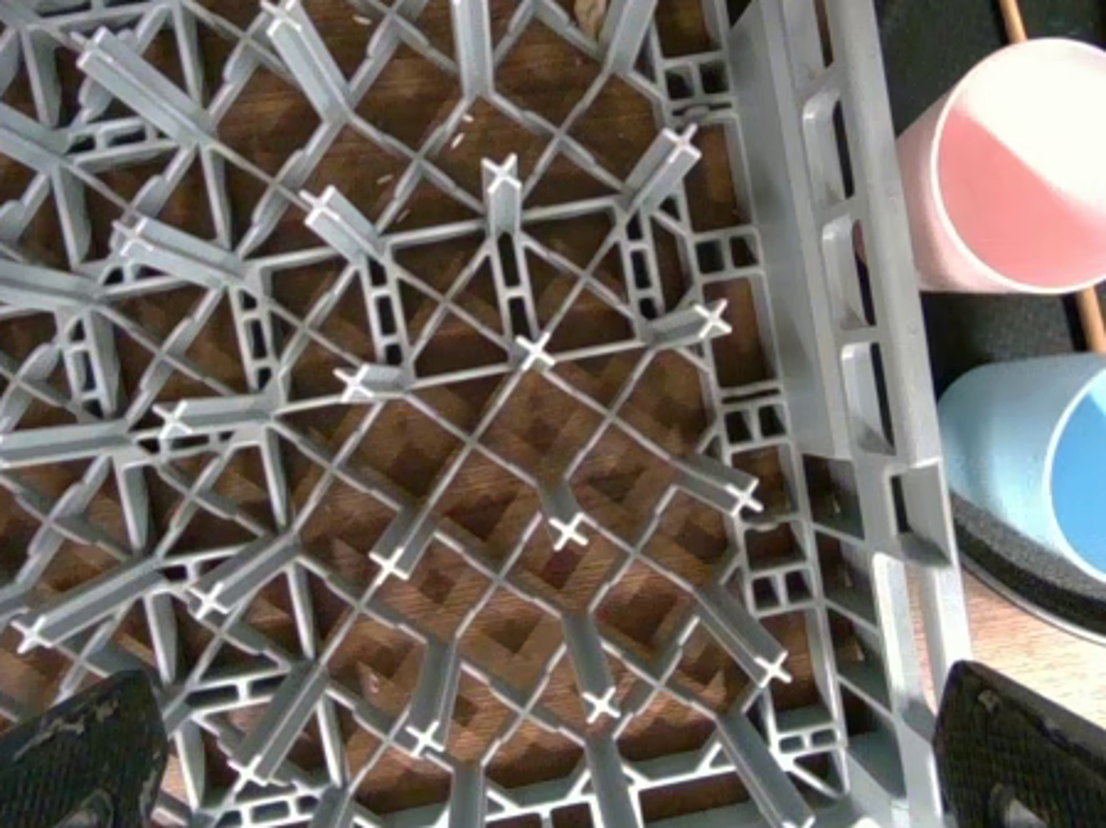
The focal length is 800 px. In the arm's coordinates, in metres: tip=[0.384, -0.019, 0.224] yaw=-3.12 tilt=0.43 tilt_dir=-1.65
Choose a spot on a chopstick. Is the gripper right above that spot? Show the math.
Chopstick: pixel (1092, 324)
Where the gripper would land: (527, 497)
Offset right in the image ≈ 0.234 m
Offset up in the image ≈ 0.072 m
Image right, in the arm's axes = (cos(yaw), sin(yaw)) = (cos(-3.12), sin(-3.12)) = (-1.000, -0.022)
Image up, in the arm's axes = (-sin(yaw), cos(yaw)) = (0.022, -1.000)
Move = offset right × image right + offset up × image up = 0.234 × (-1.000, -0.022) + 0.072 × (0.022, -1.000) = (-0.232, -0.077) m
New position = tip + move = (0.384, -0.019) + (-0.232, -0.077) = (0.152, -0.096) m
Length of the move = √((-0.232)² + (-0.077)²) = 0.244 m
Lined up (within 0.02 m)? 0.244 ≥ 0.02, so no
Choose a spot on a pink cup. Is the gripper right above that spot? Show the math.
Pink cup: pixel (1033, 154)
Where the gripper would land: (527, 497)
Offset right in the image ≈ 0.165 m
Offset up in the image ≈ 0.120 m
Image right, in the arm's axes = (cos(yaw), sin(yaw)) = (cos(-3.12), sin(-3.12)) = (-1.000, -0.022)
Image up, in the arm's axes = (-sin(yaw), cos(yaw)) = (0.022, -1.000)
Move = offset right × image right + offset up × image up = 0.165 × (-1.000, -0.022) + 0.120 × (0.022, -1.000) = (-0.162, -0.124) m
New position = tip + move = (0.384, -0.019) + (-0.162, -0.124) = (0.222, -0.143) m
Length of the move = √((-0.162)² + (-0.124)²) = 0.204 m
Lined up (within 0.02 m)? 0.204 ≥ 0.02, so no
